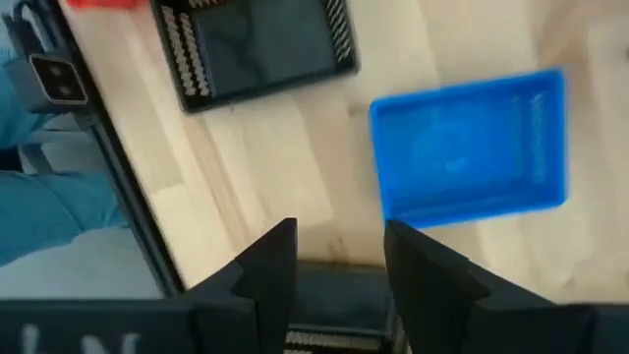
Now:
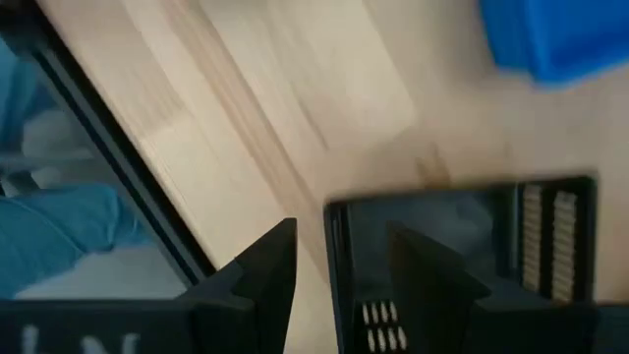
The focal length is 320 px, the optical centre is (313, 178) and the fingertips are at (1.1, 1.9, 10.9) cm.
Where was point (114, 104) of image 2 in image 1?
[136, 166]
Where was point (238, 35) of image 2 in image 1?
[224, 138]
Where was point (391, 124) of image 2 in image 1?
[316, 215]
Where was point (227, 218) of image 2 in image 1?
[198, 256]
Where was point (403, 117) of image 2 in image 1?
[324, 212]
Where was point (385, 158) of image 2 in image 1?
[309, 237]
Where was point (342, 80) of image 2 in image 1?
[288, 180]
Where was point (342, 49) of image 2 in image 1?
[290, 161]
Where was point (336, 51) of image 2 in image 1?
[286, 161]
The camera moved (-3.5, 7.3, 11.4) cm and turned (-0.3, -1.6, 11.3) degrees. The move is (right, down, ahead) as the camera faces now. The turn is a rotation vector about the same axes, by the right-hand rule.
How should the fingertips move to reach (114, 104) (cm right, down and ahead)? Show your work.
Same point in image 1: (136, 166)
Lens distortion: small
Corrected for the turn = (136, 166) rotated by (0.3, 1.6, -11.3) degrees = (148, 198)
Disparity in y = 198 − 104 = 94 px
Pixels from centre = 198 − 178 = 20 px
Depth = (focal length × move down − pixels from centre × move ahead) / disparity = (320 × 7.3 − 20 × 11.4) / 94 = (2336 − 228) / 94 = 2108 / 94 = 22.4 cm
Right of the camera ≈ -14.1 cm
Down from the camera ≈ -5.2 cm
From the fingertips = (right, down, depth) − fingertips = (-14.1, -5.2, 22.4) − (1.1, 1.9, 10.9) = (-15.2, -7.1, 11.5) cm
Is that point where the fingertips would close? no
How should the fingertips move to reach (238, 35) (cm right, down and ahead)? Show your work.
Same point in image 1: (224, 138)
Lens distortion: small
Corrected for the turn = (224, 138) rotated by (0.3, 1.6, -11.3) degrees = (227, 154)
Disparity in y = 154 − 35 = 119 px
Pixels from centre = 154 − 178 = -24 px
Depth = (focal length × move down − pixels from centre × move ahead) / disparity = (320 × 7.3 − (-24) × 11.4) / 119 = (2336 − (-273.6)) / 119 = 2609.6 / 119 = 21.9 cm
Right of the camera = (x − centre x) × depth / focal length = (238 − 313) × 21.9 / 320 = -5.1 cm
Down from the camera = (y − centre y) × depth / focal length = (35 − 178) × 21.9 / 320 = -9.8 cm
From the fingertips = (right, down, depth) − fingertips = (-5.1, -9.8, 21.9) − (1.1, 1.9, 10.9) = (-6.2, -11.7, 11.0) cm
Is that point where the fingertips would close? no
